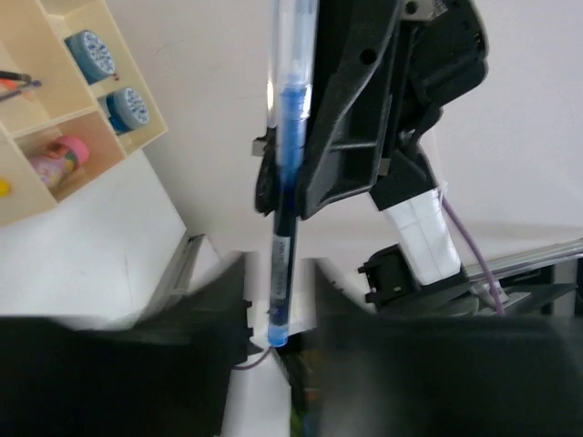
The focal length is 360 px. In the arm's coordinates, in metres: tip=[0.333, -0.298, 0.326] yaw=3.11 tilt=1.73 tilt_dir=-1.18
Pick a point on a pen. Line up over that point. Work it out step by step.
Pen: pixel (298, 14)
Going straight down, the gripper lands at: (276, 261)
Offset right in the picture ≈ -0.081 m (as if seen from straight overhead; perspective puts the point's pixel right of the landing spot)
Offset up in the picture ≈ -0.003 m
Picture right, in the arm's axes = (cos(yaw), sin(yaw)) = (cos(3.11), sin(3.11)) = (-1.000, 0.032)
Picture up, in the arm's axes = (-sin(yaw), cos(yaw)) = (-0.032, -1.000)
Move = offset right * picture right + offset up * picture up = -0.081 * (-1.000, 0.032) + (-0.003) * (-0.032, -1.000) = (0.081, 0.000) m
New position = tip + move = (0.333, -0.298) + (0.081, 0.000) = (0.414, -0.298) m
Length of the move = sqrt(0.081^2 + 0.000^2) = 0.081 m
Already lined up (within 0.02 m)? 0.081 >= 0.02, so no
